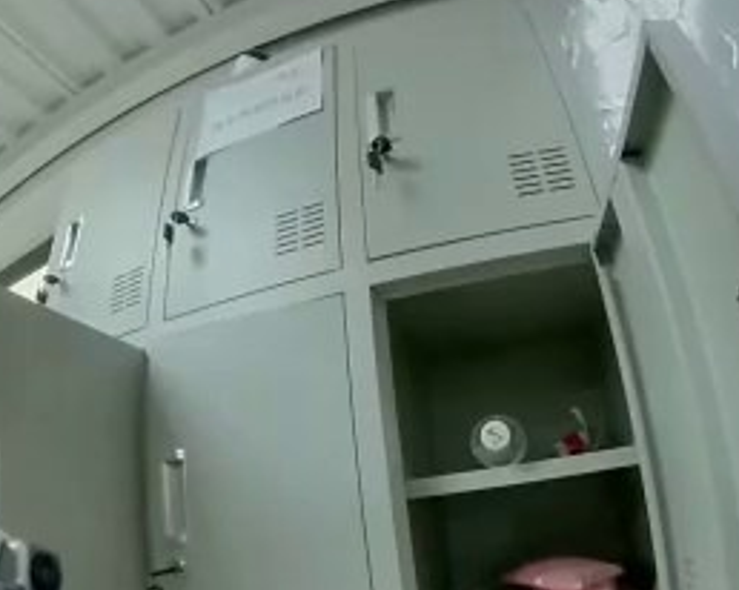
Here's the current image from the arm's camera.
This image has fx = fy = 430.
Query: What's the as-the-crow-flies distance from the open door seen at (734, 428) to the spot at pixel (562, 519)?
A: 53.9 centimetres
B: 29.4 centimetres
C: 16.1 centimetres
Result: A
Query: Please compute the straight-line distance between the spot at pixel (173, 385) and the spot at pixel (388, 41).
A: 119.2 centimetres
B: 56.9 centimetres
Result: B
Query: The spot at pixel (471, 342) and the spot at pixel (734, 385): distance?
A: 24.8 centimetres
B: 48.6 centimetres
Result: B
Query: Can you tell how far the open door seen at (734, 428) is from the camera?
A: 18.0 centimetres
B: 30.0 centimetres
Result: A
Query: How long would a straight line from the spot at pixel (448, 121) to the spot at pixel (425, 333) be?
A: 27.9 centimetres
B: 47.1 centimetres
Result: A
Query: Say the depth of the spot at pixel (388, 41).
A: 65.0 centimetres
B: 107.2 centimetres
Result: A
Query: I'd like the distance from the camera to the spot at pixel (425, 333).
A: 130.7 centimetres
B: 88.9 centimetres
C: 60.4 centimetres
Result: C
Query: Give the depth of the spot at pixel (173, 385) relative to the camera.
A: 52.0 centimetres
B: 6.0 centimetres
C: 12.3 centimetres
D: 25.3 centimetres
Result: A
